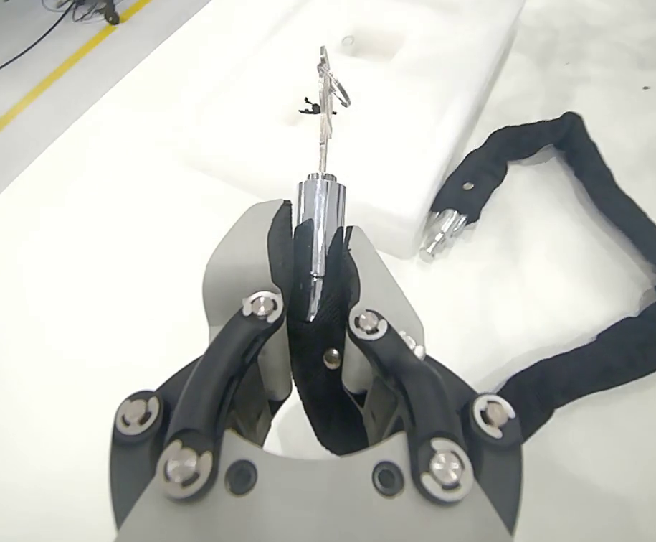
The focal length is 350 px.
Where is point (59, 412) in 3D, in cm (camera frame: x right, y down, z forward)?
(-15.9, 8.4, 20.0)

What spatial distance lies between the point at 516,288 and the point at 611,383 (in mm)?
65

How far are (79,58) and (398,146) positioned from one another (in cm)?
203.3

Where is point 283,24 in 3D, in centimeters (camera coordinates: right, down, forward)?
(-4.1, -22.9, 29.4)

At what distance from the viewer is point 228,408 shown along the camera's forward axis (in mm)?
77

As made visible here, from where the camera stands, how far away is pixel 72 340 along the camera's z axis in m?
0.218

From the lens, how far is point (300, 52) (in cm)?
27.6

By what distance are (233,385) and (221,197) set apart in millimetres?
201

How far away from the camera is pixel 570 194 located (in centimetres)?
23.5

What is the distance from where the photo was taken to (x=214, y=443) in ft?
0.218

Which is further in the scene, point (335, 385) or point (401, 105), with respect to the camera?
point (401, 105)

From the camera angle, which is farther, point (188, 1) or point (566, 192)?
point (188, 1)

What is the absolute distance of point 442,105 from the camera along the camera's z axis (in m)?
0.230

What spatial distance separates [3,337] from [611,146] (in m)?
0.464

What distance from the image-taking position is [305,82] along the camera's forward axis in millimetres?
260

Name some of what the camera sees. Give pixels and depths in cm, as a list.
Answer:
- shiny lock barrel [323,194]: 12.5 cm
- white foam tray [425,29]: 27.3 cm

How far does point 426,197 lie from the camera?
0.202m

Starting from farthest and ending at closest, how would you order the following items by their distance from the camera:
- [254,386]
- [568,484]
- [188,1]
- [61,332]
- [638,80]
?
[188,1] > [638,80] > [61,332] > [568,484] > [254,386]
